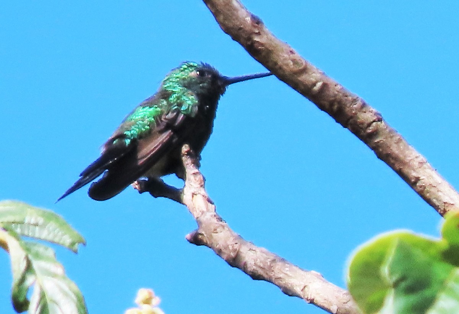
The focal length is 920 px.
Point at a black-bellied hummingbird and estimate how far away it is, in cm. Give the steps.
Position in the image: (158, 131)
Edge pixels: (59, 199), (271, 74)
Span in the image = √((271 − 59)² + (199 − 74)²) = 246 px
Physical span ≈ 9.4 cm
Distance = focal length × physical span ÷ span in the image = 920 × 9.4 ÷ 246 = 35.2 cm
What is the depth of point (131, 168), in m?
0.33
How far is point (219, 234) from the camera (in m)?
0.21
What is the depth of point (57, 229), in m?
0.17
